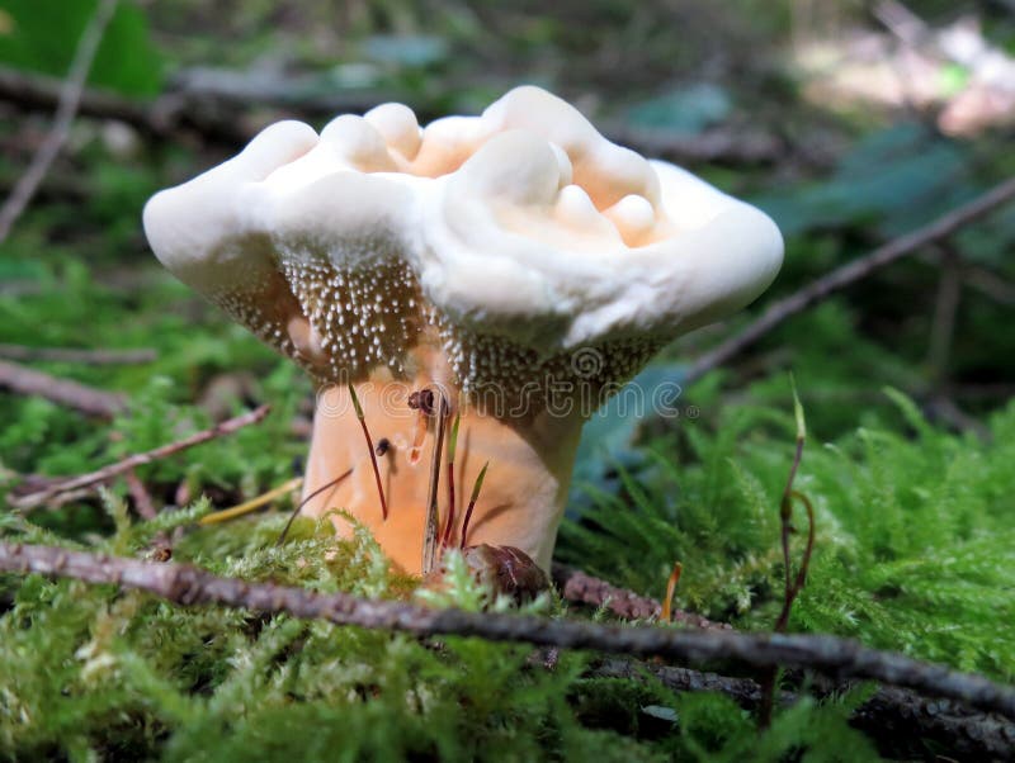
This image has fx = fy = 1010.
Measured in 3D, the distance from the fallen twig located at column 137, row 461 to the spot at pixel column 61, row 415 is 44 mm.
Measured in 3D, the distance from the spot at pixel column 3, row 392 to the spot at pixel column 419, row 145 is 101 mm.
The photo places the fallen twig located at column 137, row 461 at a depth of 135 mm.
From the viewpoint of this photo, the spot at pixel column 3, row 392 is 175 mm away.
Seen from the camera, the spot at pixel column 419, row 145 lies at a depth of 117 mm.
